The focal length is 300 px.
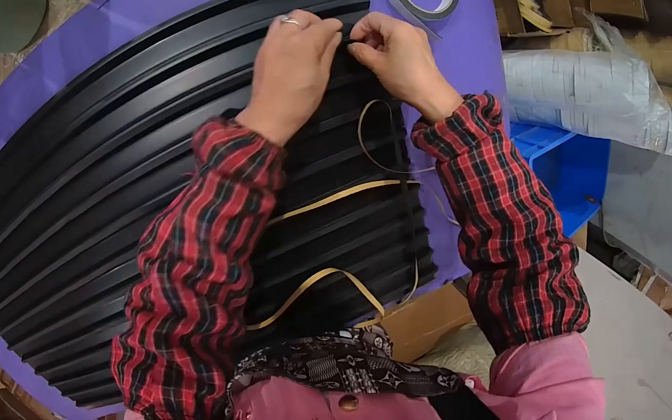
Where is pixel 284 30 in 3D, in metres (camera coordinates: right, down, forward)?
(-0.042, -0.144, 0.210)

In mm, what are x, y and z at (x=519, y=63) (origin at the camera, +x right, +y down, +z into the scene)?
(635, -515, 821)

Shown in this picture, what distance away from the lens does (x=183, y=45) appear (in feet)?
0.755

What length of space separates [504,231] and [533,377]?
131mm

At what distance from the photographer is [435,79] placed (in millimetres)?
236

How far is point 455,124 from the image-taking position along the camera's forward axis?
0.224 m

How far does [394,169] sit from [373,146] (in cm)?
4.2

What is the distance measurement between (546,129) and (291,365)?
4.186ft

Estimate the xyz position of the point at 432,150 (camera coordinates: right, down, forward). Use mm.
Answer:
(84, -53, 251)

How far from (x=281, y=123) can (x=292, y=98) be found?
2.0 centimetres

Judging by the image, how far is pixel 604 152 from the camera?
109.6 cm

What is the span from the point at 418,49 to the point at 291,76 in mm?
114

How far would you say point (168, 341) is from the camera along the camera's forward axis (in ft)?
0.569

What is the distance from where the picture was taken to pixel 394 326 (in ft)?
3.849

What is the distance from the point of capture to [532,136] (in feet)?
3.302

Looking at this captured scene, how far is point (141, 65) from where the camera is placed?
0.223 m

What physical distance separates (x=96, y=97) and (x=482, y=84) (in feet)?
1.552

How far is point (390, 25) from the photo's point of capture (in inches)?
9.00
